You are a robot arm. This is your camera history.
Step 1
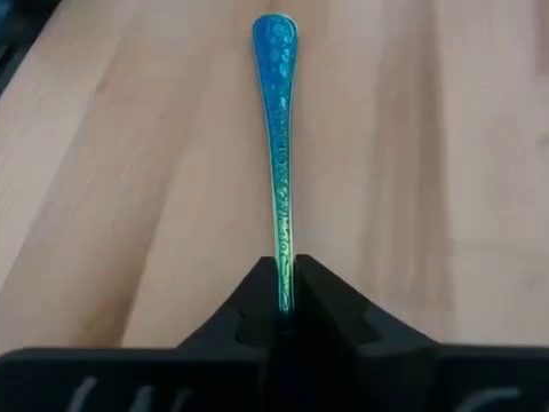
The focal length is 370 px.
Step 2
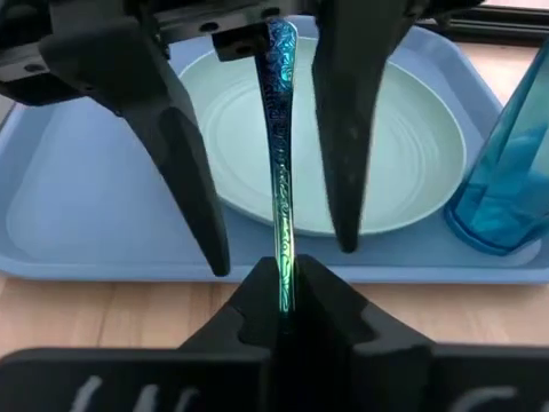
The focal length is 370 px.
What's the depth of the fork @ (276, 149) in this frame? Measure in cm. roughly 11.4 cm
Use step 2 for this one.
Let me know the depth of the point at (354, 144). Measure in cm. roughly 10.2 cm
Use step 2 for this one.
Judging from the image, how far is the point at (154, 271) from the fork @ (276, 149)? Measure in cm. roughly 13.7 cm
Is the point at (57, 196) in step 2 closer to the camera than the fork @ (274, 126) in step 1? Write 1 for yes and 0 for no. 0
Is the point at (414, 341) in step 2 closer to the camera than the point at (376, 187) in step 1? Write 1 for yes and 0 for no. 1
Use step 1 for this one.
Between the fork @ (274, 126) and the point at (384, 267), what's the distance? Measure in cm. roughly 5.9 cm
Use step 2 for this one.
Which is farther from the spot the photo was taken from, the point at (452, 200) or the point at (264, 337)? the point at (452, 200)
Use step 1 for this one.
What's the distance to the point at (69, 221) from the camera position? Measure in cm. roughly 12.3 cm
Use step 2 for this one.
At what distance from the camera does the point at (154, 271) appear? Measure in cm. roughly 21.6 cm
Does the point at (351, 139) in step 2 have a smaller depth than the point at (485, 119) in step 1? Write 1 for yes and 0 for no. 1
